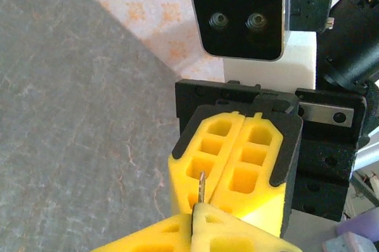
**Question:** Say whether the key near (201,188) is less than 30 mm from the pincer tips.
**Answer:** Yes.

